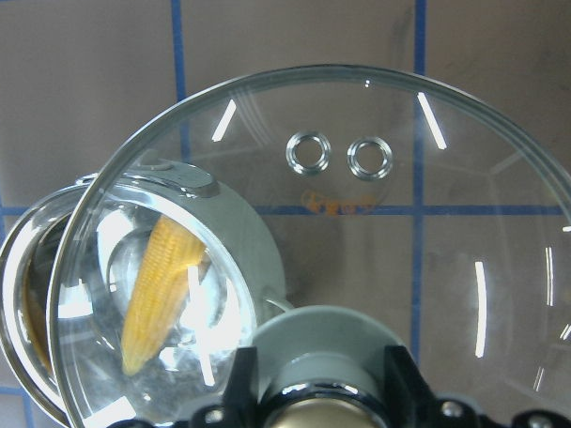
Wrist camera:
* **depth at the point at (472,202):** 41.6 cm
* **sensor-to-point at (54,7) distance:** 46.7 cm
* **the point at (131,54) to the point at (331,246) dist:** 29.4 cm
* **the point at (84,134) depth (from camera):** 49.0 cm
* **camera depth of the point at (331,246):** 45.2 cm
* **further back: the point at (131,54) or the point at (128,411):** the point at (131,54)
